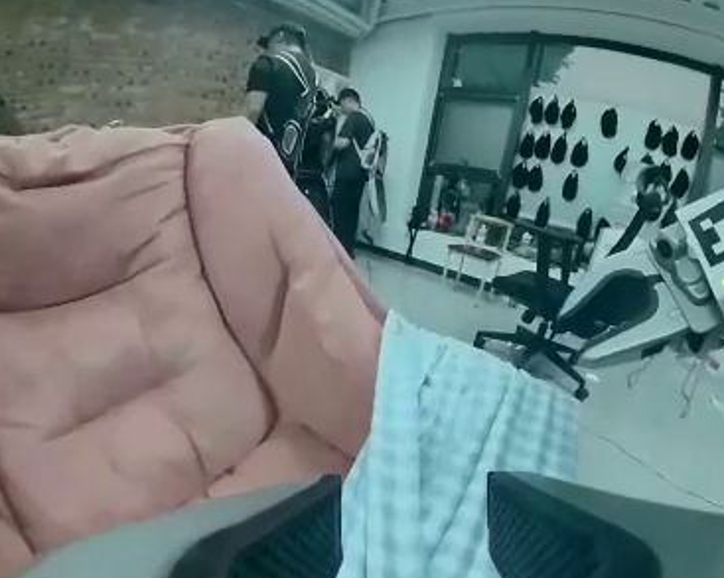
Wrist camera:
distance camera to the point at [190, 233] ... 42.8 cm
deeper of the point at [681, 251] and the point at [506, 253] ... the point at [506, 253]
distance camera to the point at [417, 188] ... 303.8 cm
